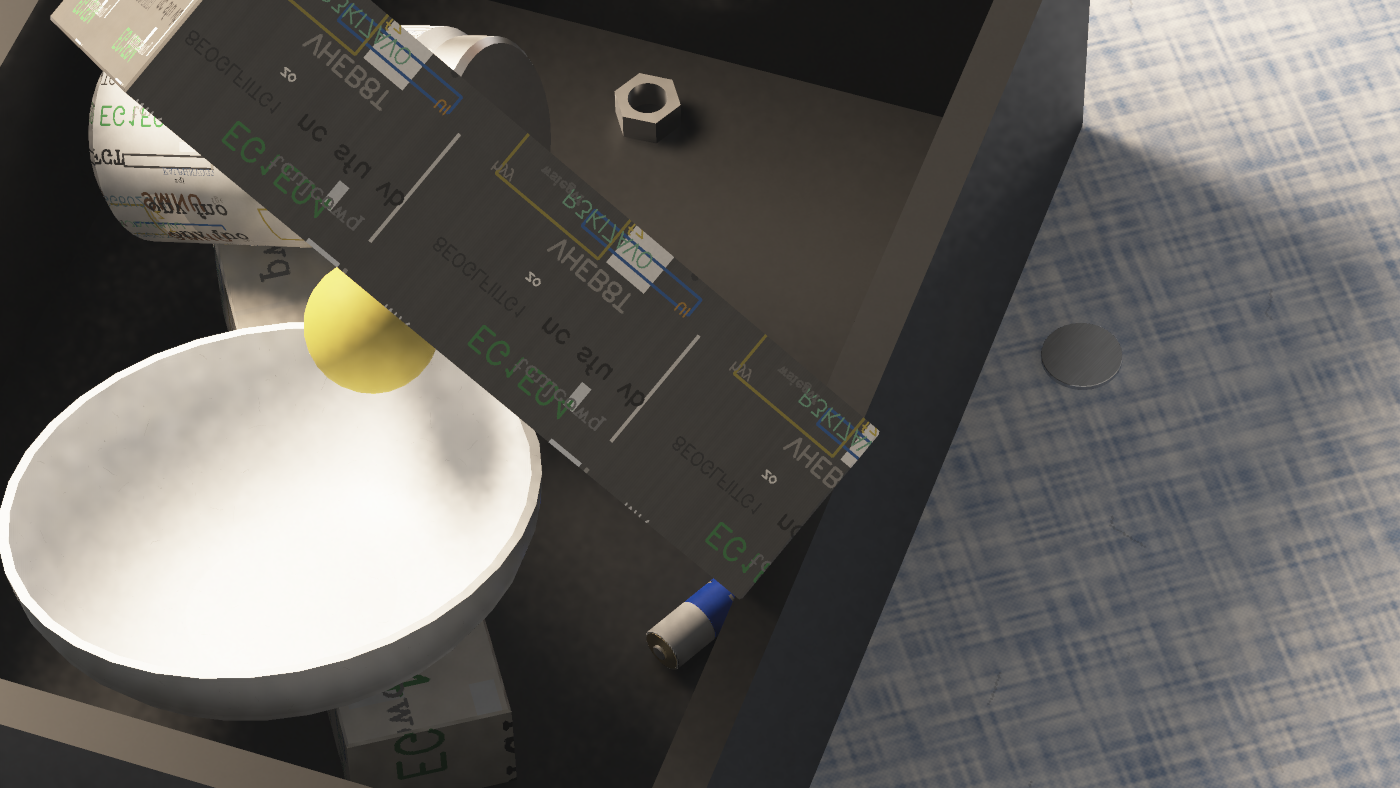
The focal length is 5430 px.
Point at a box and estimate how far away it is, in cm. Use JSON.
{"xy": [494, 260], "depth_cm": 140.0}
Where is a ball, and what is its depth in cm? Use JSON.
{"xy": [360, 338], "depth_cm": 157.0}
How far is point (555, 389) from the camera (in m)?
1.410
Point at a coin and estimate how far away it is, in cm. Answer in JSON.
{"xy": [1081, 356], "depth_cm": 169.8}
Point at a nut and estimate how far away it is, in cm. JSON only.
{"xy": [647, 94], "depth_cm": 176.0}
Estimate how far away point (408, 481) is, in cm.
161.0
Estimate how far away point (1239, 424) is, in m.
1.683
